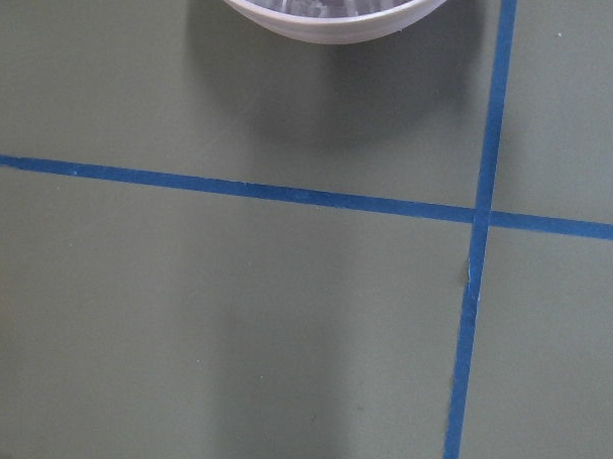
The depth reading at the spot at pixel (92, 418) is 337 millimetres.
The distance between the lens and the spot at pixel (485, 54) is 313 millimetres.
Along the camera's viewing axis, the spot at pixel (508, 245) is 309 millimetres out.
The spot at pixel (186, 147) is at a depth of 333 millimetres.
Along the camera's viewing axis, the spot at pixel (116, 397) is 335 millimetres out.
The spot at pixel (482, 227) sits 311 millimetres from the camera.
